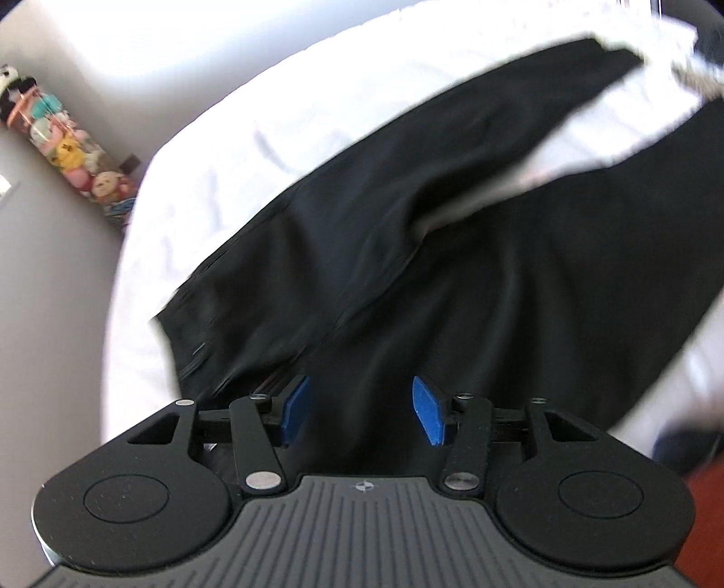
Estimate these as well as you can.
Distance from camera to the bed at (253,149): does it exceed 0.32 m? Yes
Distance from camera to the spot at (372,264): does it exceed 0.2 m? Yes
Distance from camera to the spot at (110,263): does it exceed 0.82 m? Yes
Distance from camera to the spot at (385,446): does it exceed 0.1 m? Yes
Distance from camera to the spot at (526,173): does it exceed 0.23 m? Yes
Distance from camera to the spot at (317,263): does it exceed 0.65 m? No
